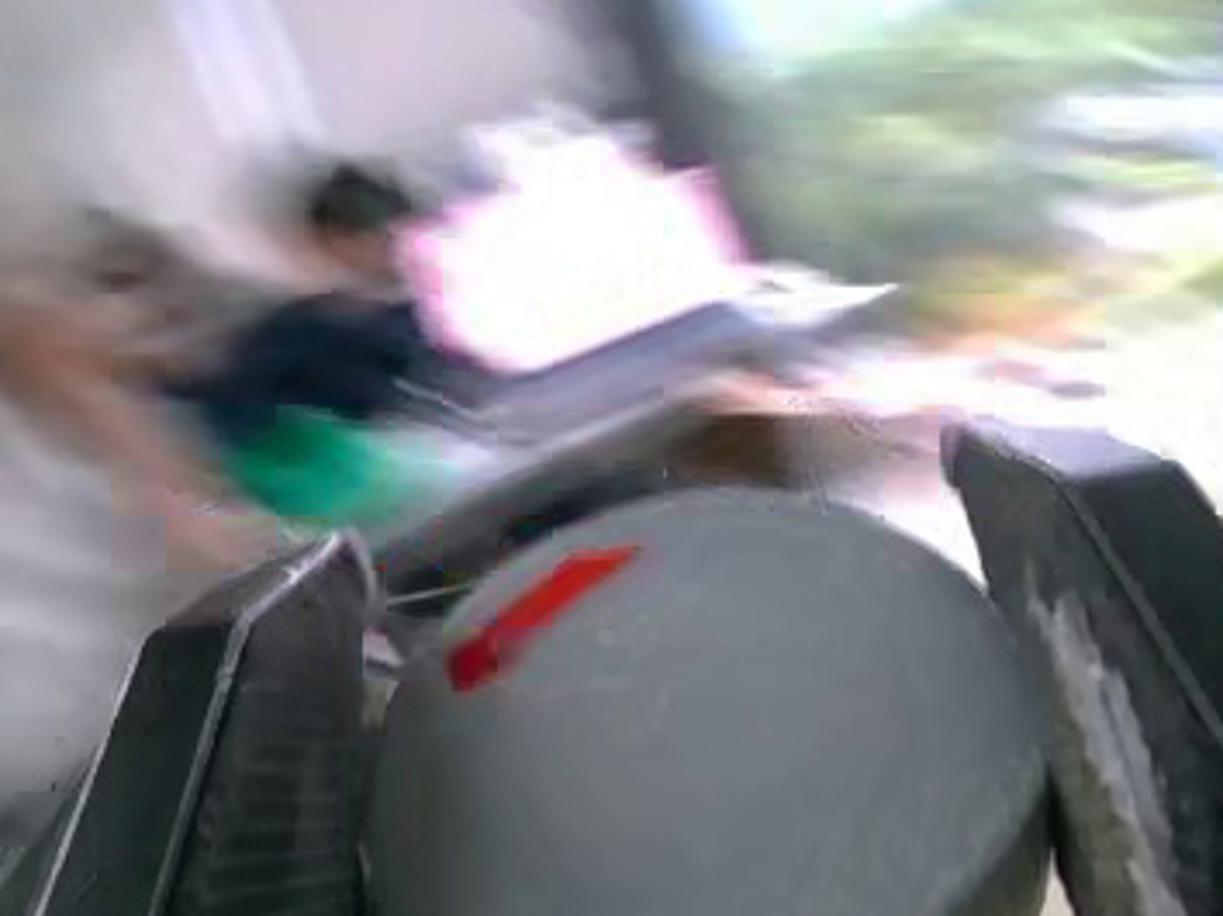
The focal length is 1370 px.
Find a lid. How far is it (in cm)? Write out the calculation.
Location: (706, 807)
Opposite edges: (371, 810), (1048, 810)
Size in pixels = 1048 - 371 = 677 px
True size ≈ 4.4 cm
Distance = focal length × true size / size in pixels = 1370 × 4.4 / 677 = 8.9 cm
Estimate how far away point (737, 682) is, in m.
0.090
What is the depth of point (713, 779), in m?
0.085
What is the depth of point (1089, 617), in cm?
7.5
